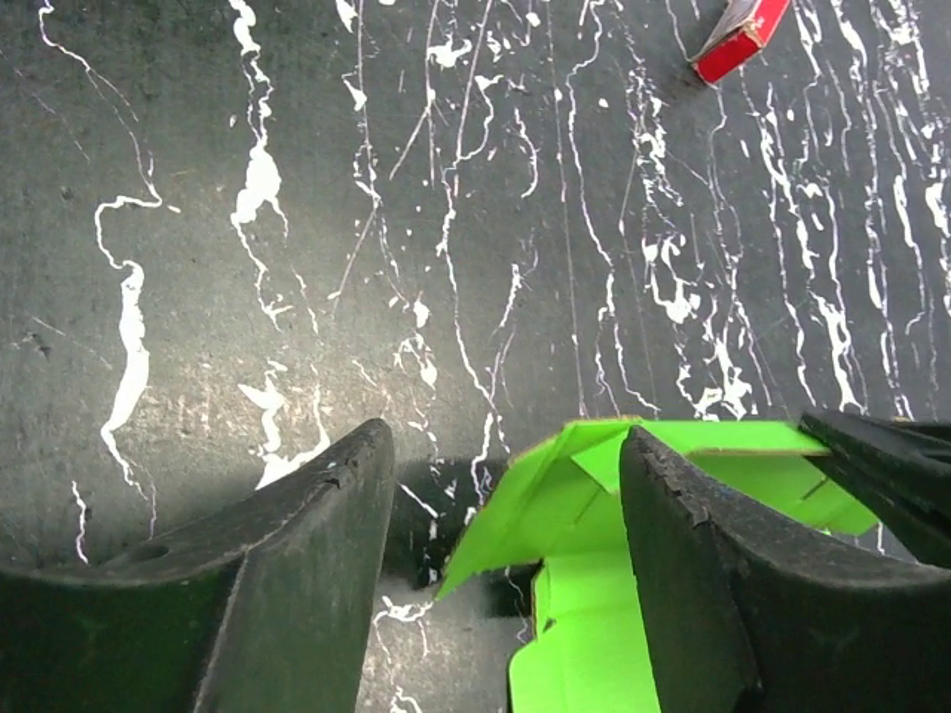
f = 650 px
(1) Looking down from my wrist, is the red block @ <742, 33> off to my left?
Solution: no
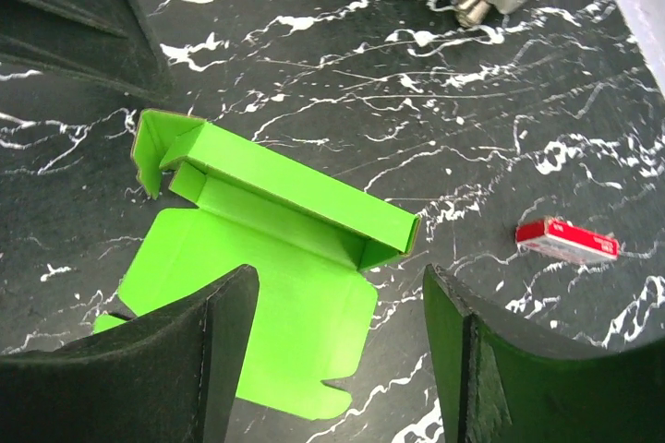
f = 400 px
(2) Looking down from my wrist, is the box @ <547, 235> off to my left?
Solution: no
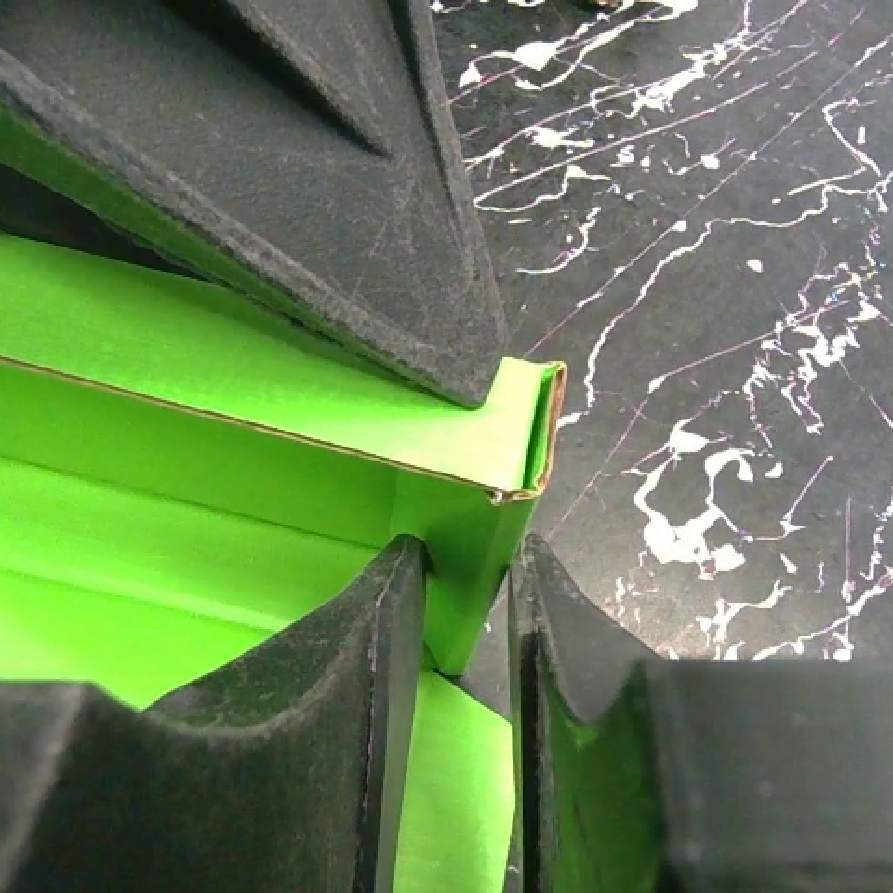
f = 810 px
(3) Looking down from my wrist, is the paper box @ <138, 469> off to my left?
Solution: yes
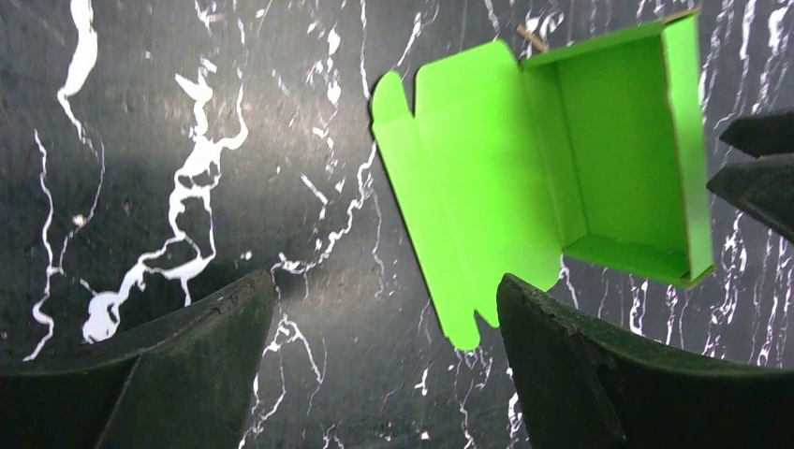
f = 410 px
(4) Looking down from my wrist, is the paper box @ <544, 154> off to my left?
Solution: no
